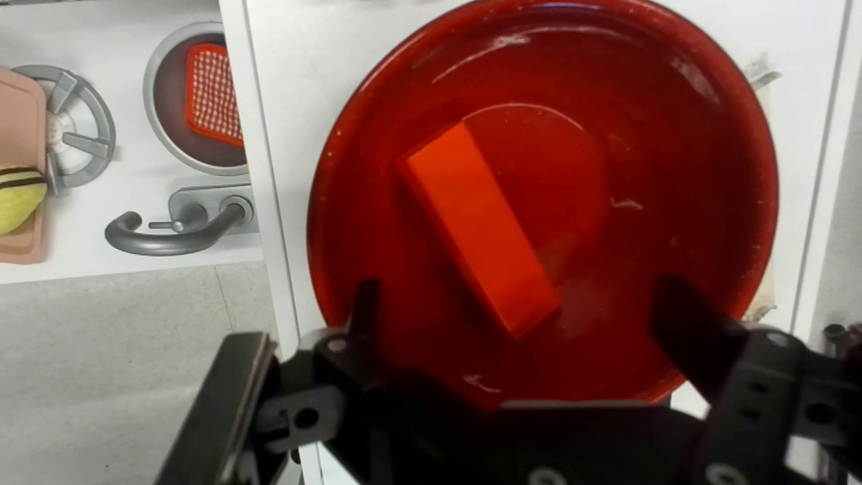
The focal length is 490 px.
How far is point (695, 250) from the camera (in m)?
0.177
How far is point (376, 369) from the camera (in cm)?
10.2
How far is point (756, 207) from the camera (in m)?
0.157
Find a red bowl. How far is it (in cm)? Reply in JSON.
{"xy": [603, 100], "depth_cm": 17.9}
